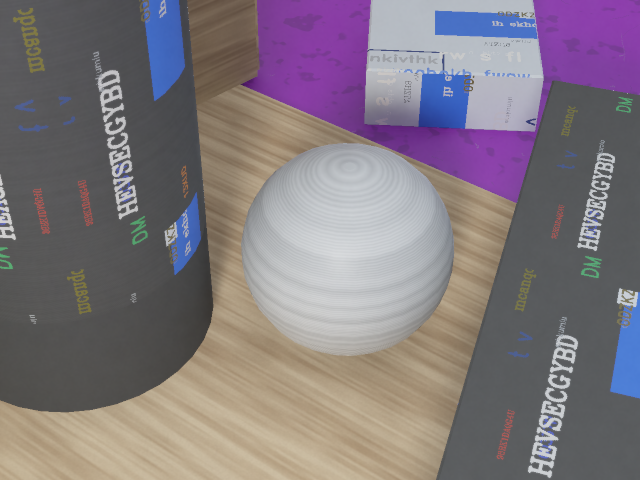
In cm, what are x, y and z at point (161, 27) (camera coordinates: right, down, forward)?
(-4.0, -5.4, 28.4)

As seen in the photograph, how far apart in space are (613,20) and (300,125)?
0.548ft

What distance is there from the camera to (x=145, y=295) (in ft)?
1.079

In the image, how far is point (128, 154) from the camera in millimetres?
294

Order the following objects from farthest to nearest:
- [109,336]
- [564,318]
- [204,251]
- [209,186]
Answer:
[209,186]
[204,251]
[109,336]
[564,318]

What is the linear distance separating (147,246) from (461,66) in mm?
178

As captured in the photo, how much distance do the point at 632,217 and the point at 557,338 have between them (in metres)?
0.057

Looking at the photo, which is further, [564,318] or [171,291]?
[171,291]

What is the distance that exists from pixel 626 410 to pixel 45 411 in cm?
17.5

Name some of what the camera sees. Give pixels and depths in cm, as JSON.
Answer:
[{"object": "box", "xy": [453, 64], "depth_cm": 44.5}]

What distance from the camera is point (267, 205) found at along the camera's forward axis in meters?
0.336

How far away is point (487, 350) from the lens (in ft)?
0.967

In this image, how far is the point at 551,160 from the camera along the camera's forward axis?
354 millimetres

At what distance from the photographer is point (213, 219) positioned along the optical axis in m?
0.415

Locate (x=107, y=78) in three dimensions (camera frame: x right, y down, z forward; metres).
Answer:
(-0.052, -0.040, 0.276)

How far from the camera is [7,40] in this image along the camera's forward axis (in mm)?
258

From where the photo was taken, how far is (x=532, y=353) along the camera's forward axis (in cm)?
29.4

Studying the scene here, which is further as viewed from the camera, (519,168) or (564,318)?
(519,168)
